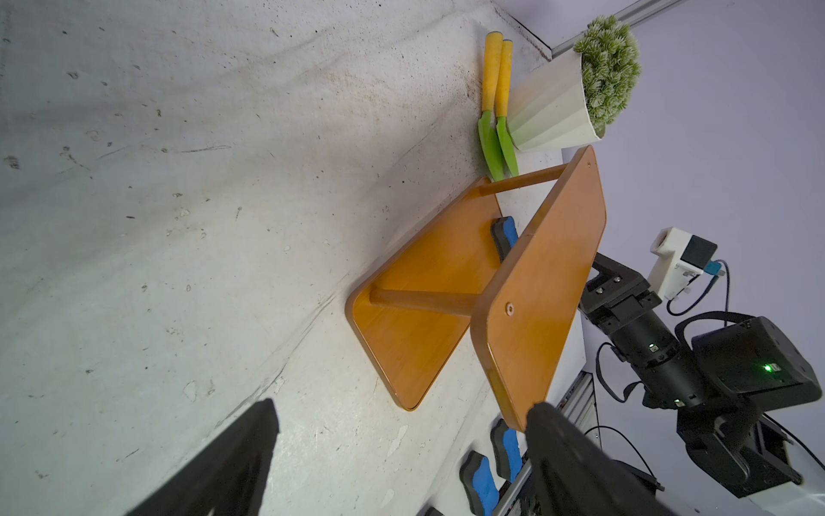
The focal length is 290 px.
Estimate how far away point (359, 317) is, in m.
0.262
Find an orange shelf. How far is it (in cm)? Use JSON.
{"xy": [545, 286], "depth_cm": 21.6}
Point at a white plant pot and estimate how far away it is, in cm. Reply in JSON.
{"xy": [549, 112], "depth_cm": 43.9}
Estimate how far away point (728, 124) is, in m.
0.514
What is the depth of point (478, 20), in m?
0.459
